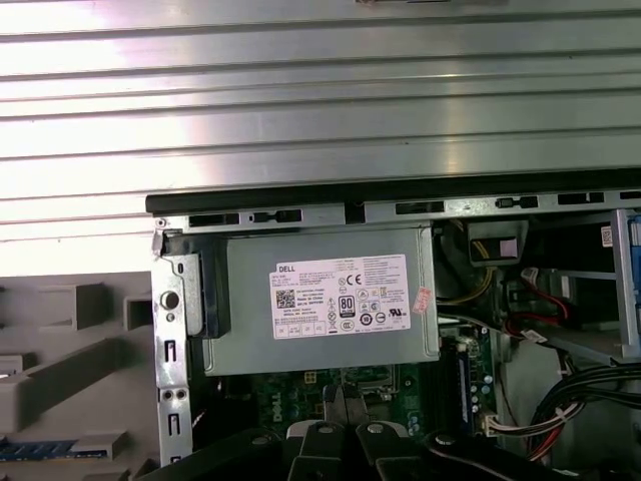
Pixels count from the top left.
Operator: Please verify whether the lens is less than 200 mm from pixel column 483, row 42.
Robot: Nope.
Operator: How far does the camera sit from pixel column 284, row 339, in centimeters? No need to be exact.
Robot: 22 cm.
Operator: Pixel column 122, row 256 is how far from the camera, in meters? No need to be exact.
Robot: 0.38 m.
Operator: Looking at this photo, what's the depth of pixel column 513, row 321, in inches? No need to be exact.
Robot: 13 in.
